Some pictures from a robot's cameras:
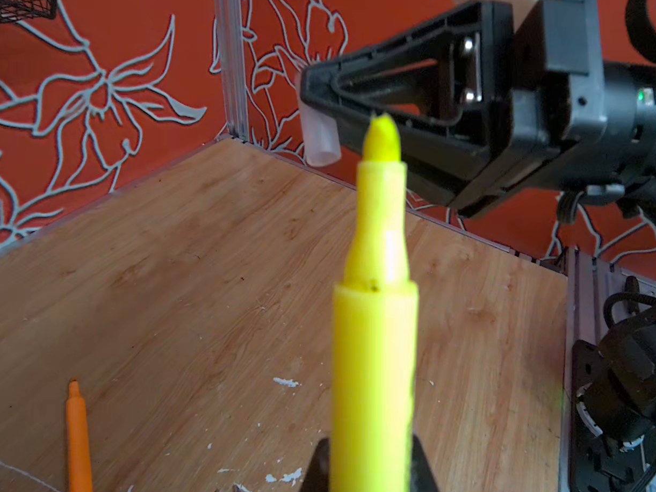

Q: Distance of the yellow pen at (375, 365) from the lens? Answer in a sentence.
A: Relative to the camera, the yellow pen at (375, 365) sits at a depth of 57 millimetres.
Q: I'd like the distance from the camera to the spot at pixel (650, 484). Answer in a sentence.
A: The spot at pixel (650, 484) appears at a camera distance of 341 millimetres.
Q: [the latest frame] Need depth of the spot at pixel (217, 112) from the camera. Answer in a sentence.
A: From the lens, the spot at pixel (217, 112) is about 804 millimetres away.
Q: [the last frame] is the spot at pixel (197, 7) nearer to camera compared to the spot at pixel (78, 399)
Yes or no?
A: no
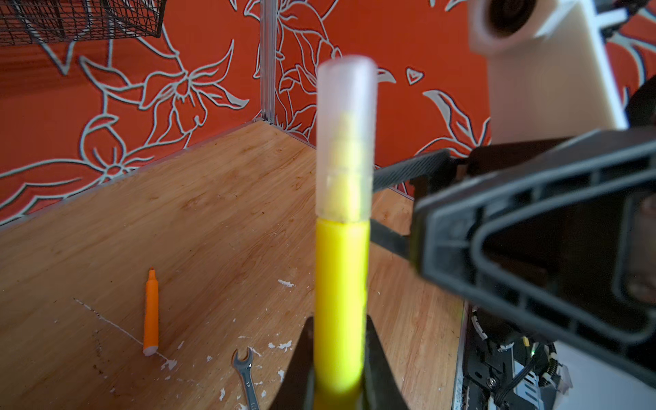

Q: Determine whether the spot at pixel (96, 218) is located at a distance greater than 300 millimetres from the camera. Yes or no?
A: yes
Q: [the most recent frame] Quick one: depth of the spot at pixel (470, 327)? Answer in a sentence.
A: Relative to the camera, the spot at pixel (470, 327) sits at a depth of 400 millimetres.
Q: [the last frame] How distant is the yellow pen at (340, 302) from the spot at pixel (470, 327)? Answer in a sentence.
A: Measured point to point, the spot at pixel (470, 327) and the yellow pen at (340, 302) are 456 millimetres apart.
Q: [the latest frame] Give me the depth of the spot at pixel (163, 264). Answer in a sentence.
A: The depth of the spot at pixel (163, 264) is 379 millimetres.
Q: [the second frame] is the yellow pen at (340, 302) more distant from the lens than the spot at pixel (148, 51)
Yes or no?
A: no
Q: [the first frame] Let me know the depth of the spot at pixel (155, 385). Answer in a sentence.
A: The camera sees the spot at pixel (155, 385) at a depth of 397 millimetres.
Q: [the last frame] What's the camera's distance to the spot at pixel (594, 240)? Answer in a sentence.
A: The distance between the camera and the spot at pixel (594, 240) comes out to 67 millimetres.
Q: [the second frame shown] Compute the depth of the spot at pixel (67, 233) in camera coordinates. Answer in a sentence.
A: The distance between the lens and the spot at pixel (67, 233) is 383 millimetres.
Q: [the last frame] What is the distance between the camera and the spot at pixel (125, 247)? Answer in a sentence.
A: The distance between the lens and the spot at pixel (125, 247) is 387 millimetres.
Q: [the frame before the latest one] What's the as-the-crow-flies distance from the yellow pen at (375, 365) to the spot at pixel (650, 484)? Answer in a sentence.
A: As the crow flies, the yellow pen at (375, 365) to the spot at pixel (650, 484) is 483 millimetres.
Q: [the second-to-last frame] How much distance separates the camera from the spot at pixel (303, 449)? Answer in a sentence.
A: In camera coordinates, the spot at pixel (303, 449) has a depth of 357 millimetres.
